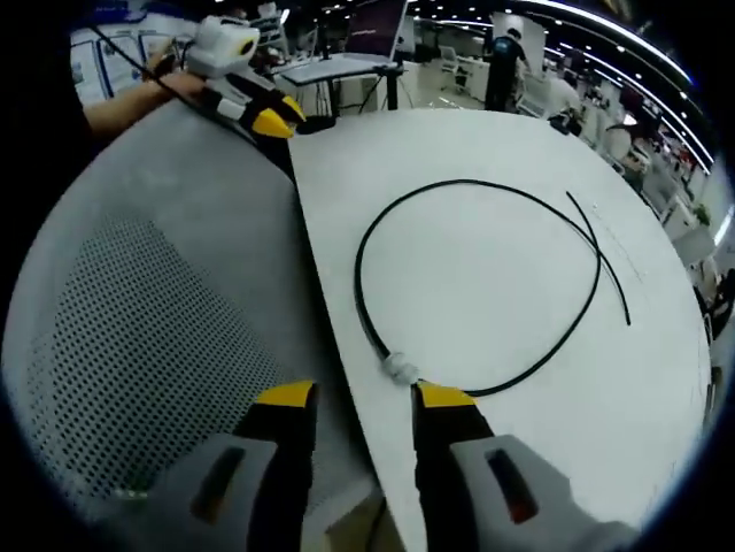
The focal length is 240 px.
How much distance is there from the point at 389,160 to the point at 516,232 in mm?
247

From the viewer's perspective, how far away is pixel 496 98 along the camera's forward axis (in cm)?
245.6

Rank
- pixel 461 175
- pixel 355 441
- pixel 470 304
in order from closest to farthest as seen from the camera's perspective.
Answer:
pixel 355 441
pixel 470 304
pixel 461 175

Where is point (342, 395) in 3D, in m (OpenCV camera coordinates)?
(-0.022, 0.104, 0.199)

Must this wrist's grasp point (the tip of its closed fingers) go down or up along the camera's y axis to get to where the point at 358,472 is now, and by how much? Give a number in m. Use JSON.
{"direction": "down", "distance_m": 0.095}

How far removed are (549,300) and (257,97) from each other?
443 millimetres

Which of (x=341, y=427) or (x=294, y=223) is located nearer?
(x=341, y=427)

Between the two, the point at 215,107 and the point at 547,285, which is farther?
the point at 547,285

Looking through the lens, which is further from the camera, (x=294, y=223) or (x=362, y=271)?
(x=294, y=223)

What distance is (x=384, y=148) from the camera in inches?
16.59

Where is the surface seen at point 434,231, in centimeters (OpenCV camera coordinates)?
(8.6, -6.0, 29.5)

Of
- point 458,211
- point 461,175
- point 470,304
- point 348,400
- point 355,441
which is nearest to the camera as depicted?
point 355,441

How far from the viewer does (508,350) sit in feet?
0.681

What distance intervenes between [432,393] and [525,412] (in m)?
0.168

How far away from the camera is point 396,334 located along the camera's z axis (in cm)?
22.4

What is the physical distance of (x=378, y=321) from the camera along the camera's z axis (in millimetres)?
232

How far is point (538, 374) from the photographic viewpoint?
0.190 meters

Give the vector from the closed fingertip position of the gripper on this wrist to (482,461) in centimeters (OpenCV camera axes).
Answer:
(2.8, -1.1, -7.9)

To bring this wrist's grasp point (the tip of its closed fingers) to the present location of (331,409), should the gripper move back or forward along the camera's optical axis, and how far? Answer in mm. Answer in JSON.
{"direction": "forward", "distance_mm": 59}

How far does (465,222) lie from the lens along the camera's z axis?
30.4 centimetres

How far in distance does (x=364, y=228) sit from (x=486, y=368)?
21.5 centimetres

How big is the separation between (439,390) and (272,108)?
0.337m

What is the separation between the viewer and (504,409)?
0.576ft

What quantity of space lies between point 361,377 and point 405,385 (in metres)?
0.040

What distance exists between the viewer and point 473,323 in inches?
8.89

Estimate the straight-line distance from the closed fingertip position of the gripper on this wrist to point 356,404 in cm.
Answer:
7.9

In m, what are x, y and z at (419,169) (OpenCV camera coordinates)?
(0.090, -0.186, 0.377)
